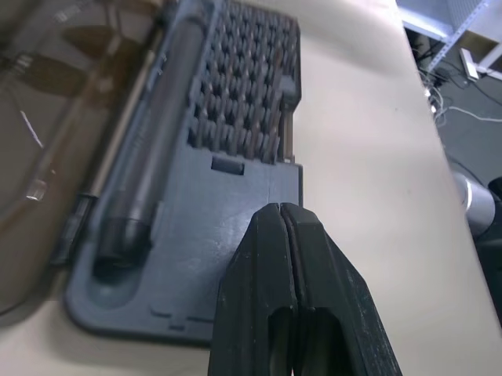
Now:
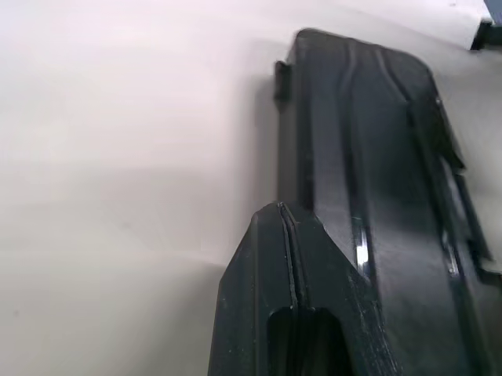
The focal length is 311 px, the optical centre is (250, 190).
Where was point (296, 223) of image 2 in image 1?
on the gripper
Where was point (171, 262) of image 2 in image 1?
out of view
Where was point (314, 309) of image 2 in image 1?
on the gripper
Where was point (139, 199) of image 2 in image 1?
out of view
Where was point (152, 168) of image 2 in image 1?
out of view
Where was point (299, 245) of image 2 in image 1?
on the gripper
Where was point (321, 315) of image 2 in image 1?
on the gripper
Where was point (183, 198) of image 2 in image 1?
out of view
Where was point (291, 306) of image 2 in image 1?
on the gripper
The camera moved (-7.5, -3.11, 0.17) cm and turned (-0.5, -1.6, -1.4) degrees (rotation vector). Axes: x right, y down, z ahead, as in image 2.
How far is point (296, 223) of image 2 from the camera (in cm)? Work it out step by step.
Match in image 1: it moves with the camera, so can't triangulate
Depth ≈ 7.5 cm
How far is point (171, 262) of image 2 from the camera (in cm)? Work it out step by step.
Match in image 1: out of view, so can't triangulate
Depth ≈ 10.6 cm
